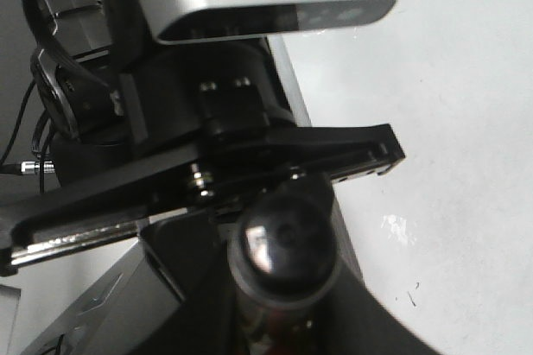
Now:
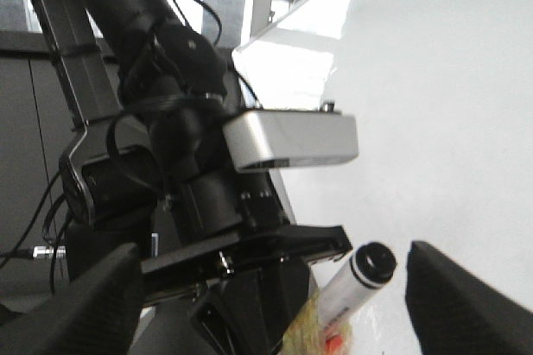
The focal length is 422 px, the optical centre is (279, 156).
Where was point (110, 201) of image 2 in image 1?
[93, 109]
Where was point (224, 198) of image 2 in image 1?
moved
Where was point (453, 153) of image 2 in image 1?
[518, 42]
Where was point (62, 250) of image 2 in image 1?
[50, 165]
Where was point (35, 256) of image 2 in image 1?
[24, 171]
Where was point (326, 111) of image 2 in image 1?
moved
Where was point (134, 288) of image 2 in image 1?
on the gripper
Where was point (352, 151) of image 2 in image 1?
moved
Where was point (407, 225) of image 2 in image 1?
[452, 134]
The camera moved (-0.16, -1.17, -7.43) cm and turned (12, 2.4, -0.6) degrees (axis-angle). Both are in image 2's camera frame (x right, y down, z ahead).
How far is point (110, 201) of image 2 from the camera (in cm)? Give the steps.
Same point in image 1: (93, 109)
Lens distortion: small
Corrected for the turn = (93, 109) rotated by (-12, -2.4, 0.6) degrees = (72, 196)
Shift in x = 72 − 110 = -38 px
Pixels from centre = 72 − 279 = -207 px
Depth = (focal length × move right − pixels from centre × move ahead) ÷ shift = (422 × (-0.16) − (-207) × (-7.43)) ÷ (-38) = (-67.52 − 1538.01) ÷ (-38) = -1605.53 ÷ (-38) = 42.3 cm
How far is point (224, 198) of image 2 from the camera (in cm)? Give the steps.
Same point in image 1: it moved, so can't triangulate
Depth ≈ 22.3 cm
